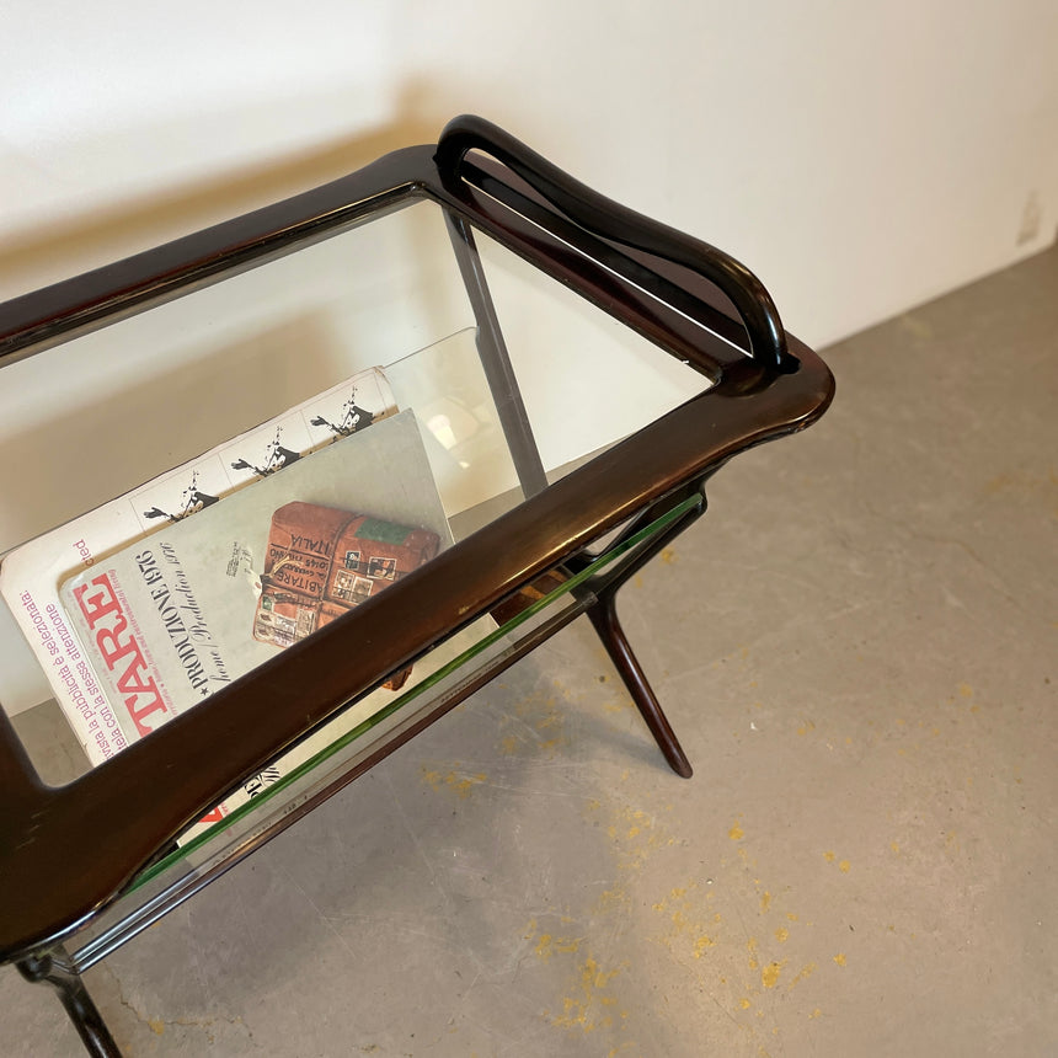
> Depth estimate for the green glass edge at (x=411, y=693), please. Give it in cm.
108.7 cm
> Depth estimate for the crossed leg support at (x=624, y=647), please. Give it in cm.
148.2 cm
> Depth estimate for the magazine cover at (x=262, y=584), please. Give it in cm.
113.9 cm
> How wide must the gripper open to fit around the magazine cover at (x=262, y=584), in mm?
194 mm
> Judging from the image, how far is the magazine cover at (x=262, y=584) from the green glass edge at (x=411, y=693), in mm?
147 mm
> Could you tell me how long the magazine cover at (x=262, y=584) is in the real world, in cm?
29.0 cm
